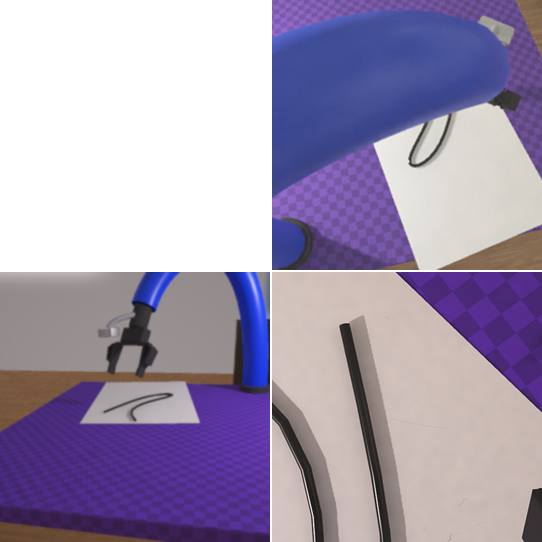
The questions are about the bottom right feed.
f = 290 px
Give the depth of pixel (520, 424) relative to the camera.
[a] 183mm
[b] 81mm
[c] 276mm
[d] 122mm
a
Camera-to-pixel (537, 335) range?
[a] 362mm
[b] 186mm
b
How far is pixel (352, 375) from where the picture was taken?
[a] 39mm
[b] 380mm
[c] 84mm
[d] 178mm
d
